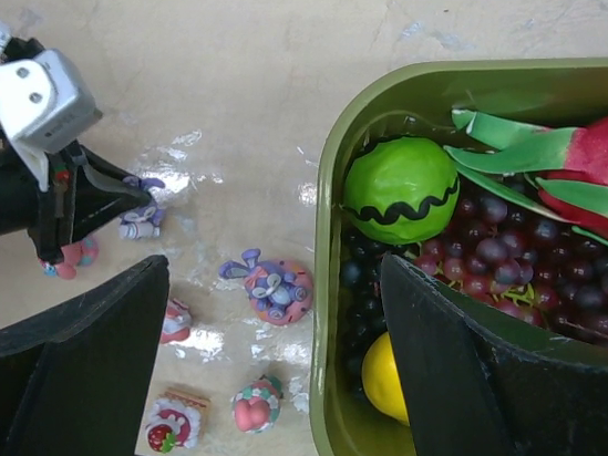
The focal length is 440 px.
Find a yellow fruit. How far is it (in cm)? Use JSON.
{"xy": [380, 375], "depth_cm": 29.6}
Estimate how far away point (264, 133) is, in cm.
44.2
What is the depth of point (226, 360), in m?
0.431
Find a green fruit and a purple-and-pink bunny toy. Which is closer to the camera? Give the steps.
Green fruit: pixel (402, 185), depth ≈ 28.6 cm
Purple-and-pink bunny toy: pixel (279, 285), depth ≈ 39.6 cm
Comparison: 28.6 < 39.6
Answer: green fruit
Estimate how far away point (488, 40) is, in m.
0.414
